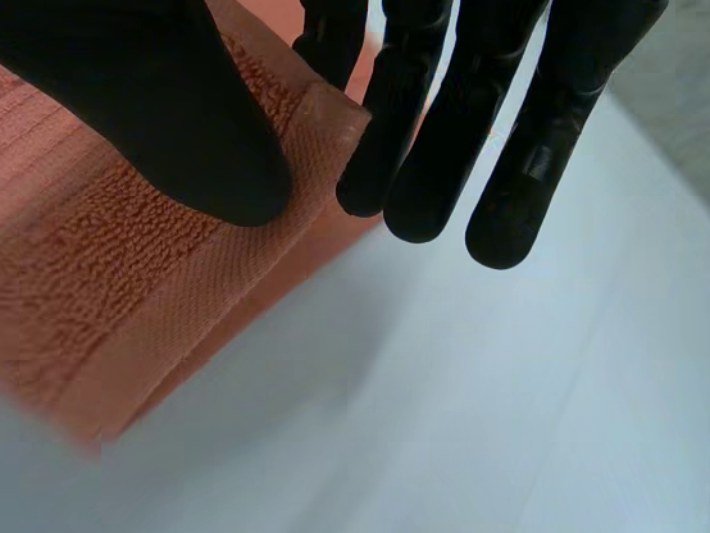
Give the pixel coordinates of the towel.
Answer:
(105,272)

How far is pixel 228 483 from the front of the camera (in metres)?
0.19

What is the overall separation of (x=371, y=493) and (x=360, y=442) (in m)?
0.02

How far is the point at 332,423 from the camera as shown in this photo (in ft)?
0.70

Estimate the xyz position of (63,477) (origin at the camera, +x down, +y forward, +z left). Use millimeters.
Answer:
(68, 161, 94)

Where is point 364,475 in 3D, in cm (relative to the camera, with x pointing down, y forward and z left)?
(8.9, 21.7, -0.4)

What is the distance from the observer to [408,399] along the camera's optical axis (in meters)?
0.24

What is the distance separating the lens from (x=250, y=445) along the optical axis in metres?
0.20

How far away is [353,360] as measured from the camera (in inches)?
8.93

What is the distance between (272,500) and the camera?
0.19 meters

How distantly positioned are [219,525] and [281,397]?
1.98 inches

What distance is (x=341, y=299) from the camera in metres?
0.23

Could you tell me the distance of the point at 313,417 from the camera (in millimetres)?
211
